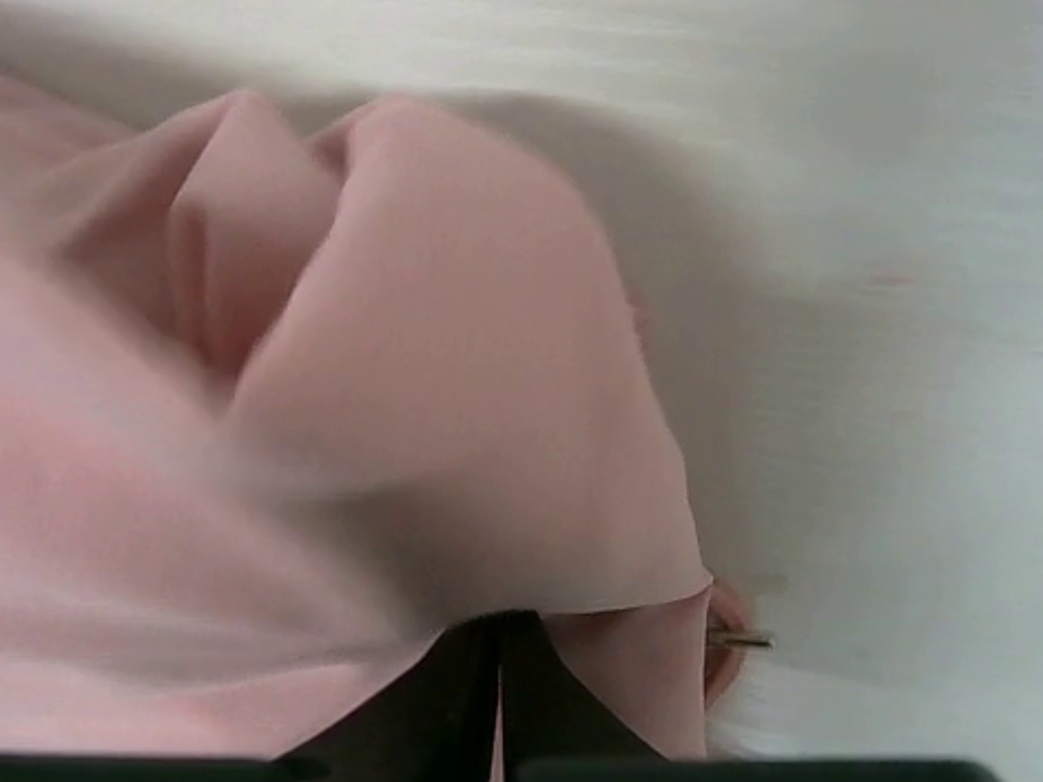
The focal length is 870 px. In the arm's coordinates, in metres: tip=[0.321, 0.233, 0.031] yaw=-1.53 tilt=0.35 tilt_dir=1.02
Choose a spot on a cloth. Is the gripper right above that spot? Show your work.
Cloth: pixel (218, 406)
Going straight down, the gripper lands at: (530, 541)
Gap right in the image ≈ -0.039 m
Gap up in the image ≈ 0.040 m
Image right, in the arm's axes = (cos(yaw), sin(yaw)) = (cos(-1.53), sin(-1.53)) = (0.041, -0.999)
Image up, in the arm's axes = (-sin(yaw), cos(yaw)) = (0.999, 0.041)
Move = gap right × image right + gap up × image up = -0.039 × (0.041, -0.999) + 0.040 × (0.999, 0.041) = (0.038, 0.041) m
Goal = tip + move = (0.321, 0.233) + (0.038, 0.041) = (0.359, 0.274) m
Distance to move = √(0.038² + 0.041²) = 0.056 m
Lined up (within 0.02 m)? 0.056 ≥ 0.02, so no
